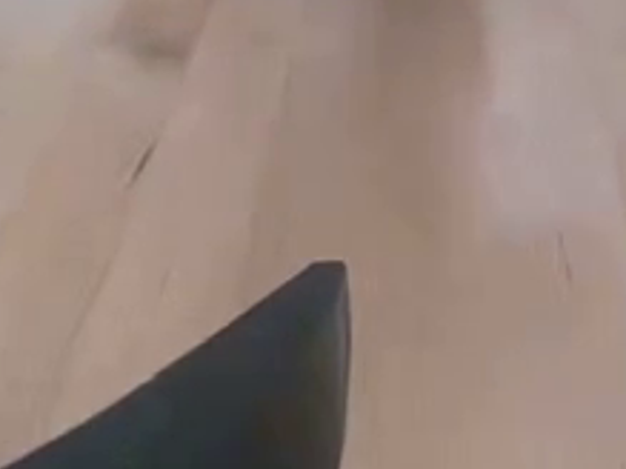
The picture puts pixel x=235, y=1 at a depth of 20 in.
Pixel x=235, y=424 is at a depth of 3 in.
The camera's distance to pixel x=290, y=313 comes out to 4 in.
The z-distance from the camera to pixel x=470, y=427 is 11 in.
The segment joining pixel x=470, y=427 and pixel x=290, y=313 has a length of 8 in.
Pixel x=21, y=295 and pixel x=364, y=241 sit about 5 in from each other.
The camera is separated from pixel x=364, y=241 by 14 in.
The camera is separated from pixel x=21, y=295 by 13 in.
